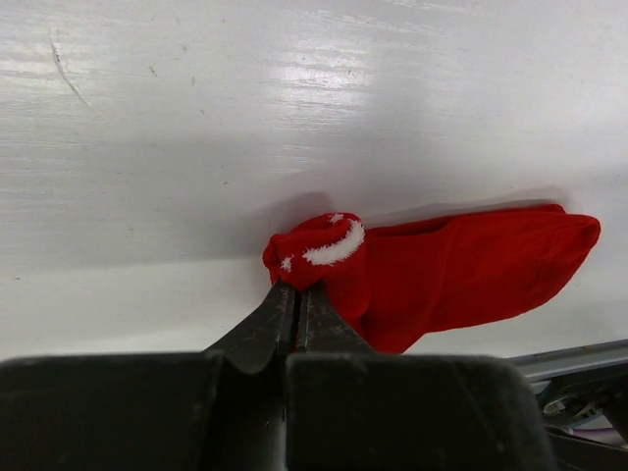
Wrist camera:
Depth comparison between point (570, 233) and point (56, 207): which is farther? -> point (570, 233)
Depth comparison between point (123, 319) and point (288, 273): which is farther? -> point (123, 319)
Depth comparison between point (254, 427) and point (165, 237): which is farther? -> point (165, 237)
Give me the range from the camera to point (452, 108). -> 13.3 cm
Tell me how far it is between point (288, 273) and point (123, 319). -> 8.2 cm
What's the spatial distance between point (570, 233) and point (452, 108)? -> 10.0 cm
